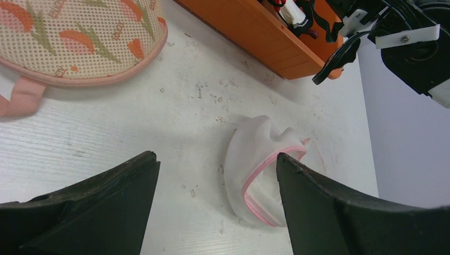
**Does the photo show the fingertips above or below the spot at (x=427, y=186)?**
above

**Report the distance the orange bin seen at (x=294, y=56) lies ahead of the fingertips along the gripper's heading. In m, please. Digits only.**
0.270

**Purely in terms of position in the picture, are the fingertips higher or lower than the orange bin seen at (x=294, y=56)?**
lower

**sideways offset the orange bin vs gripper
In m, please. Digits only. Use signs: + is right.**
0.125

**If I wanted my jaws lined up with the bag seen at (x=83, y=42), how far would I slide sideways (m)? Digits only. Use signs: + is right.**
-0.131

